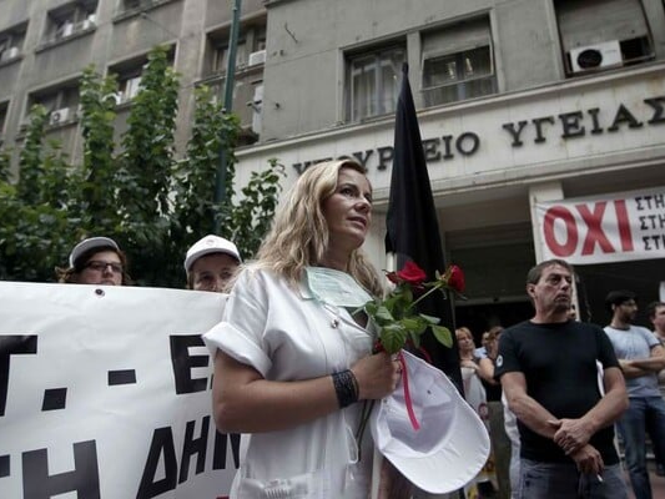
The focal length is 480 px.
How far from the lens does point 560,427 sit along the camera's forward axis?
2589 millimetres

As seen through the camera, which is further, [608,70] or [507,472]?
[608,70]

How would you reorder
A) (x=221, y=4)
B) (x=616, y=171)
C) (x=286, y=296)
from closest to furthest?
(x=286, y=296), (x=616, y=171), (x=221, y=4)

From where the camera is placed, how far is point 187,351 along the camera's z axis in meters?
2.13

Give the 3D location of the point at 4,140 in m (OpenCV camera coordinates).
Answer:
(-9.92, -3.30, 14.78)

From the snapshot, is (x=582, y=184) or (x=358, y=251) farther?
(x=582, y=184)

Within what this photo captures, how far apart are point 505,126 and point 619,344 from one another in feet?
14.9

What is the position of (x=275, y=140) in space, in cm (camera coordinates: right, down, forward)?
(-120, -228, 1010)

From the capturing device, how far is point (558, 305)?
2982mm

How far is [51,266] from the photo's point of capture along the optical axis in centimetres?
489

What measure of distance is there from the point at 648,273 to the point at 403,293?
327 inches

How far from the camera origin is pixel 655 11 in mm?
7910

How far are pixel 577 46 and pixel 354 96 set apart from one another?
4.18m

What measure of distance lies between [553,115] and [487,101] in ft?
3.67

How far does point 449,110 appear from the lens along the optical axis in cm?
865

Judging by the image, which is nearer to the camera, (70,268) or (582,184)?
(70,268)

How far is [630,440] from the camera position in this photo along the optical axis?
176 inches

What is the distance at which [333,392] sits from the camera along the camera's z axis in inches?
51.5

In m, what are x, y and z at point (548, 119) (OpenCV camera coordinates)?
(3.58, -2.16, 7.95)

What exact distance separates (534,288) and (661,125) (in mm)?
5981

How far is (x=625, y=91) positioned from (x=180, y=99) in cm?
988

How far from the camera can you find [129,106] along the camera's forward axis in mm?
12945

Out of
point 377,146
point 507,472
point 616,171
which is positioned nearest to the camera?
point 507,472
